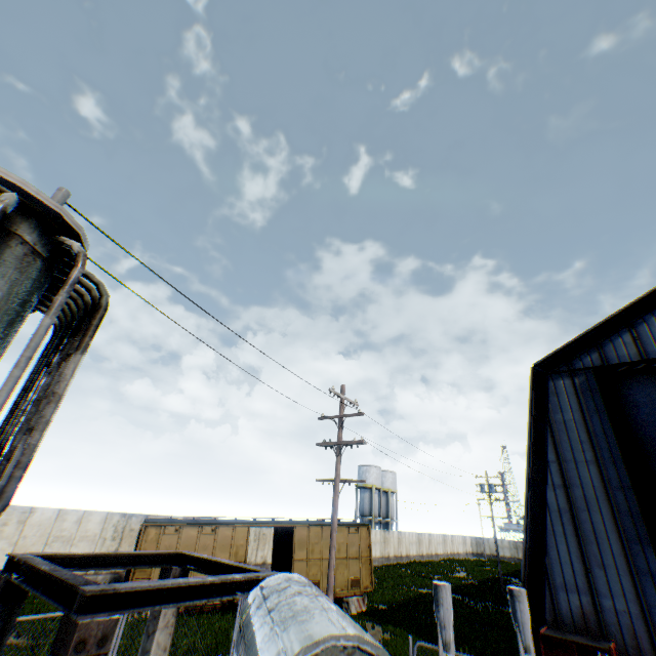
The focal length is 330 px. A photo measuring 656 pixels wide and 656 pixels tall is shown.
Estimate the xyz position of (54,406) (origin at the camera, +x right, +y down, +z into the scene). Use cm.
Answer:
(-255, 73, 307)

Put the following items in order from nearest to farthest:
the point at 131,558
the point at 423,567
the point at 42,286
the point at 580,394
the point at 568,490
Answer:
the point at 42,286 < the point at 131,558 < the point at 568,490 < the point at 580,394 < the point at 423,567

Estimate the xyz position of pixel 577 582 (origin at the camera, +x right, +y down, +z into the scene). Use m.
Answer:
(9.10, 9.29, 11.96)

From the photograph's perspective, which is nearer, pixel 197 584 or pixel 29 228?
pixel 29 228

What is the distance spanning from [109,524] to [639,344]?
2831 centimetres

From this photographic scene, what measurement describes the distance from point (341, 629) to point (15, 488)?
2912 mm

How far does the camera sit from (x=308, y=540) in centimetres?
1850

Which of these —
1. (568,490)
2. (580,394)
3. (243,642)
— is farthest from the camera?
(580,394)

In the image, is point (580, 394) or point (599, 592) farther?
point (580, 394)

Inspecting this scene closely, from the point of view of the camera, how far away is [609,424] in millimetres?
13406

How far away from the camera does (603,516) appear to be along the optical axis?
1234 centimetres

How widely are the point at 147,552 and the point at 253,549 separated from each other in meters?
25.5

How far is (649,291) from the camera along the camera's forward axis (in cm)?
1434

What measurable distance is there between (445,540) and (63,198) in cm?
6949

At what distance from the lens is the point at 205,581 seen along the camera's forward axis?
3.56 meters

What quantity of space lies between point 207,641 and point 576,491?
15032 millimetres

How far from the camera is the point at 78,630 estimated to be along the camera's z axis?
103 inches

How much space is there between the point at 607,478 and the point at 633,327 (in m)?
6.60

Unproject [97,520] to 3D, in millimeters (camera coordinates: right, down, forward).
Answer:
(-12935, 10803, 18438)

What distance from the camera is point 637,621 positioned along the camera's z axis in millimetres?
10797

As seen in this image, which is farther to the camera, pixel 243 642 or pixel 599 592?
pixel 599 592

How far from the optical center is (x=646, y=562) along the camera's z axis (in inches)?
443

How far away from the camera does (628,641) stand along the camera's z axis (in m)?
10.7
